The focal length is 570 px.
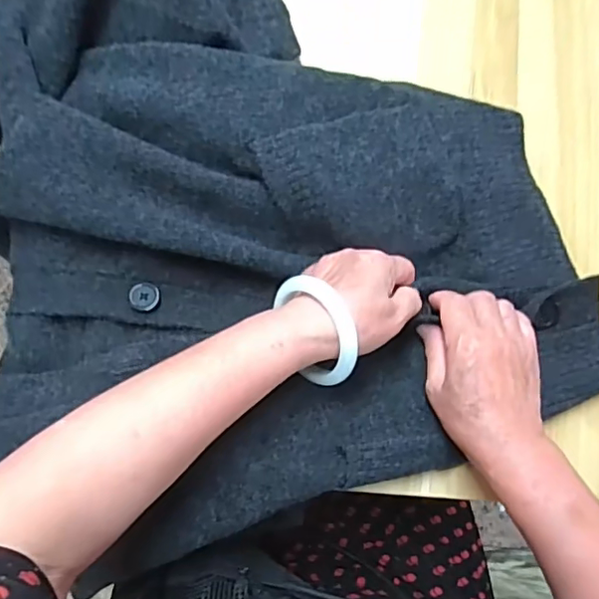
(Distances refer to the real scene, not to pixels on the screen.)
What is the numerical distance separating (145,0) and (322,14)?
148mm

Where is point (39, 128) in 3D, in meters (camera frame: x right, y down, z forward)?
(-0.173, -0.109, 0.418)

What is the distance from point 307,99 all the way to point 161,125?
106 mm

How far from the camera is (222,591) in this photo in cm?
37.1

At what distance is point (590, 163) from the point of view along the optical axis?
47.3 centimetres

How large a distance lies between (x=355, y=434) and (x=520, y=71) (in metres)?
0.336

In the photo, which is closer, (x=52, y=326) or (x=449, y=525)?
(x=52, y=326)

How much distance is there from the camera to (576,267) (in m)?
0.442

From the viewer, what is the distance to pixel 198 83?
44.3 cm

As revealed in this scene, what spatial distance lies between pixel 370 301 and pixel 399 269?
0.163 ft

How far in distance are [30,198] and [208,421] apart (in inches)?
8.73

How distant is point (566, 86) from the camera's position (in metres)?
0.496

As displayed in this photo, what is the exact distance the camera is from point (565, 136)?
48.4 centimetres

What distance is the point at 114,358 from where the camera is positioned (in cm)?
39.5

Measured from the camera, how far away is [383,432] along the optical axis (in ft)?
1.234

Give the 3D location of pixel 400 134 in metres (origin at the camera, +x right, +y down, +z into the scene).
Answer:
(0.072, -0.112, 0.427)

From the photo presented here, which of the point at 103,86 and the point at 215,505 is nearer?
the point at 215,505

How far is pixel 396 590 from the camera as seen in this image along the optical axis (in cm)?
47.1

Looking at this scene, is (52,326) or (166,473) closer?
(166,473)

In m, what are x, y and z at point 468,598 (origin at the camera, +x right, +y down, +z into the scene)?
(0.151, 0.267, 0.466)

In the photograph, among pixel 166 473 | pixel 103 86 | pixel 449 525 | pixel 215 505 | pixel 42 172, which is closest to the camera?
pixel 166 473

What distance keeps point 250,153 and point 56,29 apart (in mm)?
167

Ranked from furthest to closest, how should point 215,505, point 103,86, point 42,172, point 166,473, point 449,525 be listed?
point 449,525 > point 103,86 > point 42,172 > point 215,505 > point 166,473
